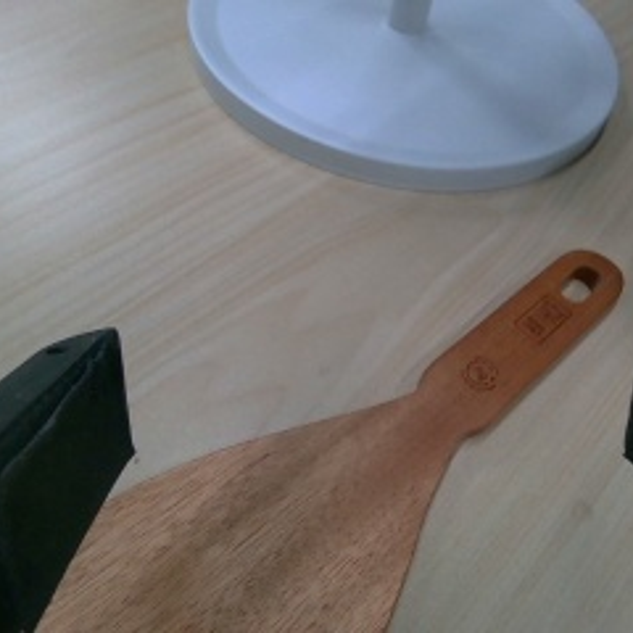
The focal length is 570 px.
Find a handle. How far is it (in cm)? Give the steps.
Position in the image: (483, 373)
Endpoints: (496, 312), (549, 367)
Span in the image = √((549 - 496)² + (367 - 312)²) = 76 px
Physical span ≈ 2.4 cm
Depth = focal length × physical span / span in the image = 570 × 2.4 / 76 = 18.0 cm
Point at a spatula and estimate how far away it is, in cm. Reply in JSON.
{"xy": [259, 542], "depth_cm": 14.8}
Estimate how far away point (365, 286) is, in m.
0.197
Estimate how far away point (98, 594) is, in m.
0.137
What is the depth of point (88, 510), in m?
0.081
